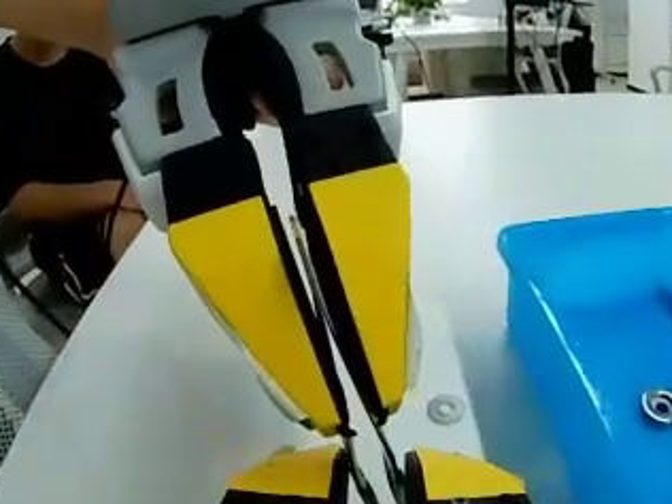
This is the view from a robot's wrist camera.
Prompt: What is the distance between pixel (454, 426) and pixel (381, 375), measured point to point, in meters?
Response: 0.115 meters

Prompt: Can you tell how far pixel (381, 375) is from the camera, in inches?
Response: 2.9 inches

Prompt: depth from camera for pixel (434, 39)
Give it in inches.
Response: 74.9 inches

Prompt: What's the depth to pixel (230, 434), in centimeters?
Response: 18.2 centimeters

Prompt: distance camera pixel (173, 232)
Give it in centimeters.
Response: 8.5 centimeters

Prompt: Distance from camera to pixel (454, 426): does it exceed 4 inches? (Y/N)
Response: Y

